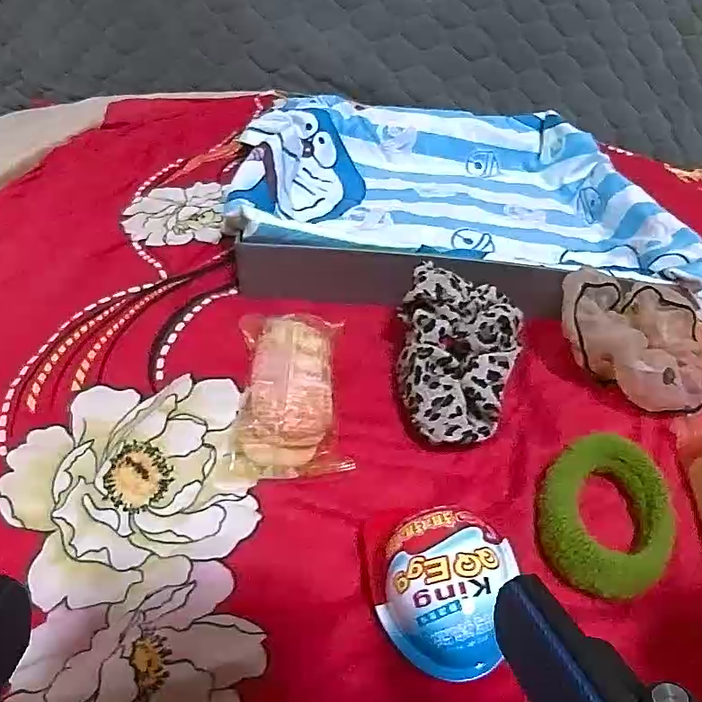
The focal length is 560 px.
Prompt: How wide does the leopard scrunchie at pixel (457, 351) measure? No need to be exact. Spell it out.
Response: five centimetres

Prompt: Give the depth of the green scrunchie at pixel (605, 518) relative to the camera. No need to be exact. Spell it out.
Response: twenty centimetres

Prompt: Quick one: depth of the pink wrapped snack at pixel (288, 396)? No need to be exact. Spell it out.
Response: twenty-two centimetres

